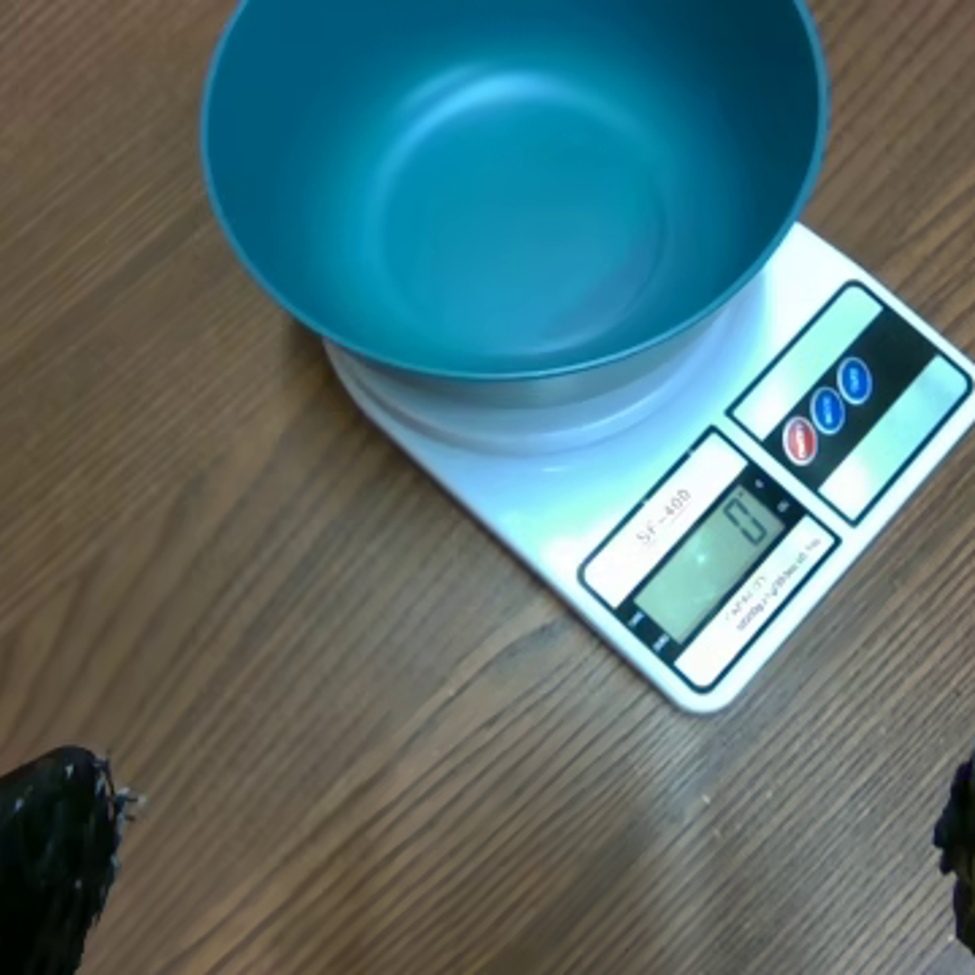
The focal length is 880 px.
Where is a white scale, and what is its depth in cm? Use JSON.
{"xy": [691, 496], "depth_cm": 28.1}
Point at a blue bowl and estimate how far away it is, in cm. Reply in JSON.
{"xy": [513, 171], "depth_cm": 29.8}
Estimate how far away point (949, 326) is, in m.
0.32
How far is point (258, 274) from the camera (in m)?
0.22
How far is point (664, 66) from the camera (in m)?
0.29
